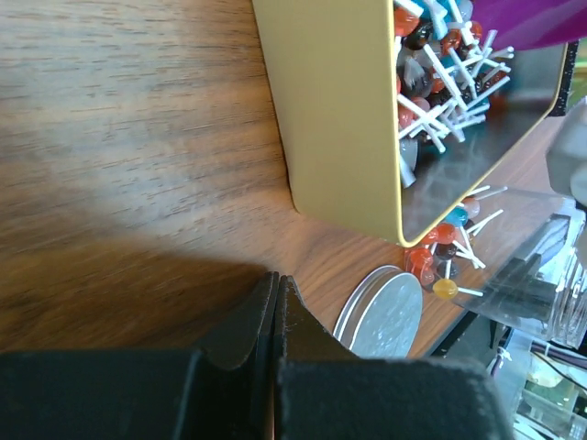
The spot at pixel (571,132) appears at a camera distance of 5 inches.
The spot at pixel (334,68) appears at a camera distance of 4 inches.
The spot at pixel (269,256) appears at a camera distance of 6 inches.
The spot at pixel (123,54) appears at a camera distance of 4 inches.
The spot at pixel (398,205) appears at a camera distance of 4 inches.
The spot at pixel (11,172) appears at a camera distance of 3 inches.
